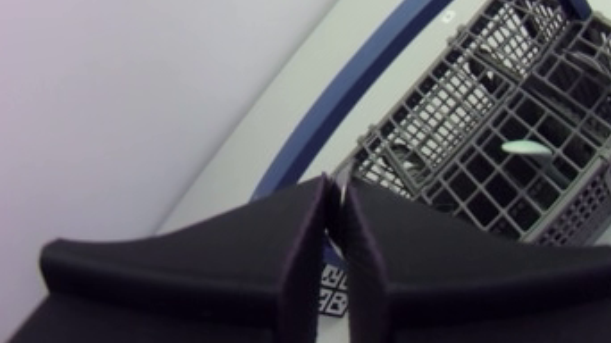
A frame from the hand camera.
From the lens, the green utensil near (x=526, y=149) is about 18 cm away.
The z-distance from the camera to the spot at pixel (x=544, y=209) is 18 cm.
The camera is separated from the spot at pixel (x=467, y=79) by 26 cm.
Seen from the camera, the spot at pixel (x=31, y=4) lies at a depth of 51 cm.
The spot at pixel (x=376, y=111) lies at roughly 48 cm from the camera.
Seen from the camera, the spot at pixel (x=606, y=102) lies at a depth of 17 cm.
